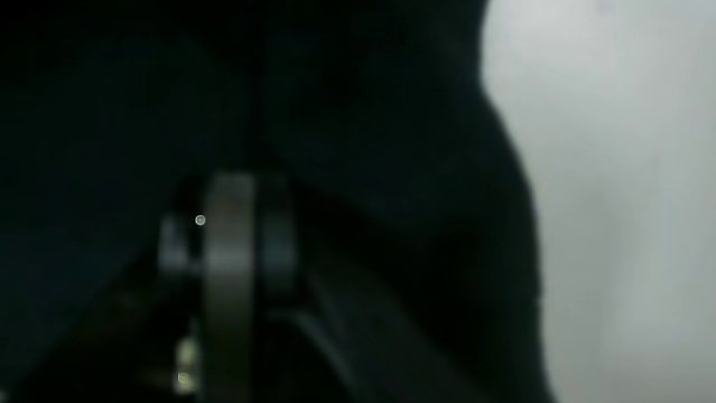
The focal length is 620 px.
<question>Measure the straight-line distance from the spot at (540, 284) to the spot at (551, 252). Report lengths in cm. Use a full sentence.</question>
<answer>From the spot at (540, 284) to the spot at (551, 252) it is 0.6 cm.</answer>
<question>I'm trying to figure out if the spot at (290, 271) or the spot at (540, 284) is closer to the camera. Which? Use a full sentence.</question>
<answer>Between the spot at (290, 271) and the spot at (540, 284), the one that comes first in depth is the spot at (290, 271).</answer>
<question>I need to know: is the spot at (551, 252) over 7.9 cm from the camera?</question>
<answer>Yes</answer>
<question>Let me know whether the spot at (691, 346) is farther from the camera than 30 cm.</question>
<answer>No</answer>
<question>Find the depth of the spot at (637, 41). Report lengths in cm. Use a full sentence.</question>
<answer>The spot at (637, 41) appears at a camera distance of 11.8 cm.</answer>
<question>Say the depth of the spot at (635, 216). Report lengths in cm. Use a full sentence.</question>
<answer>The z-distance from the camera to the spot at (635, 216) is 12.1 cm.</answer>
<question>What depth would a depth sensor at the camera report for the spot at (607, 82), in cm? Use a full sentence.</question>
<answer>The spot at (607, 82) lies at roughly 11.9 cm from the camera.</answer>
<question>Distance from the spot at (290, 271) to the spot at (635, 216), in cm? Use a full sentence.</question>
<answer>The vector from the spot at (635, 216) to the spot at (290, 271) has a length of 6.7 cm.</answer>
